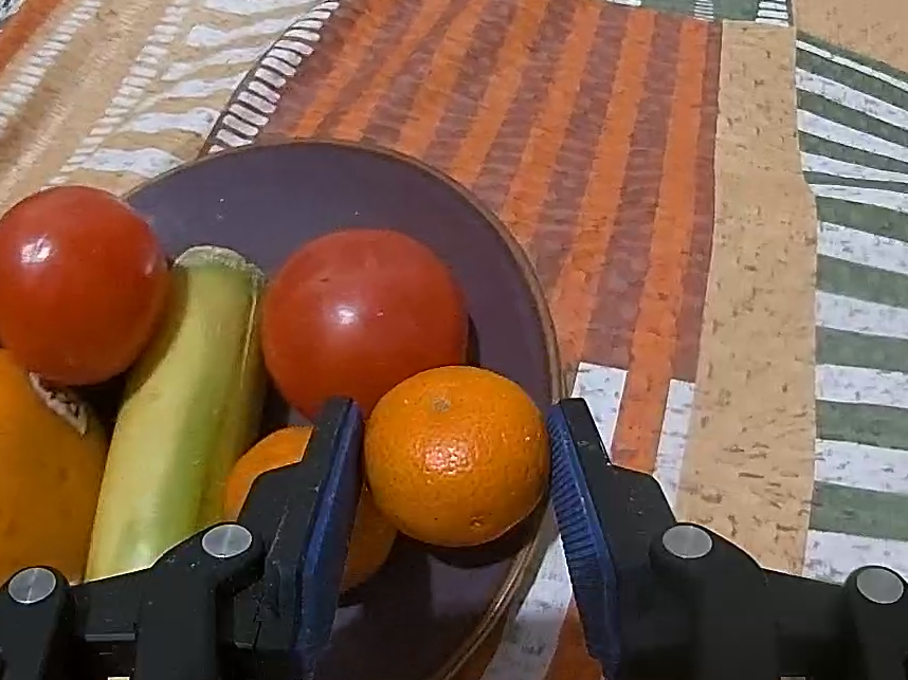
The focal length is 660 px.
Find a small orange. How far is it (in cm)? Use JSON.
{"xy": [456, 451], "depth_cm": 11.3}
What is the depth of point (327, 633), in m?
0.076
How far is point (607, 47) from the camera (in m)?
0.255
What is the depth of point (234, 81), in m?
0.252
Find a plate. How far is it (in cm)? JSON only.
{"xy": [364, 197], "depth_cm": 19.8}
